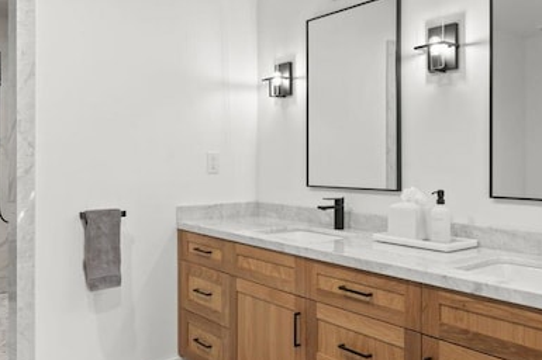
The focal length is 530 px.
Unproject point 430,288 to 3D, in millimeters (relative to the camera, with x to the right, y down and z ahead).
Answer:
(534, 366, 1818)

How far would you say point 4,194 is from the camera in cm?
427

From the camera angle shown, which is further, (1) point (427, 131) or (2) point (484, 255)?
(1) point (427, 131)

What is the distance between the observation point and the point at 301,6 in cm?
319

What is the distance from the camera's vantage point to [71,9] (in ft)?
8.96

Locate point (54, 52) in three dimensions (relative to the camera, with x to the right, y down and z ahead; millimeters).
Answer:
(-1122, -659, 2684)

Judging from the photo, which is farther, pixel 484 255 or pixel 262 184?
pixel 262 184

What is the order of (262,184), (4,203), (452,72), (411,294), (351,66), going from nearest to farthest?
(411,294) < (452,72) < (351,66) < (262,184) < (4,203)

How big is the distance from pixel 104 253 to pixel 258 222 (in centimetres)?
90

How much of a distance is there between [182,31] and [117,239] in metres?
1.30

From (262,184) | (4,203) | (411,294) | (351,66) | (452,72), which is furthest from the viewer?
(4,203)

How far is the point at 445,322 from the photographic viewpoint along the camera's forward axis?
1.77m

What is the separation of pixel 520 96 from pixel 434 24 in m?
0.55

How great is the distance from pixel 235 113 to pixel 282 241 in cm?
125

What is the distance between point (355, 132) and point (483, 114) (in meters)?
0.73

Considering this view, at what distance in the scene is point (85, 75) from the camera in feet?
9.17

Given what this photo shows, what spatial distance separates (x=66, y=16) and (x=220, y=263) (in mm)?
1536

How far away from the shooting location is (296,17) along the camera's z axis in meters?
3.23

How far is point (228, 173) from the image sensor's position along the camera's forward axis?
3407 millimetres

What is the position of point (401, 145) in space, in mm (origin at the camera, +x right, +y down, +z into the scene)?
(651, -174, 2664)

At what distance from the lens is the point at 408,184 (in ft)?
8.63

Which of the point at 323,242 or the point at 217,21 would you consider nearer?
the point at 323,242

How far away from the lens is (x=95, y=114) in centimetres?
284
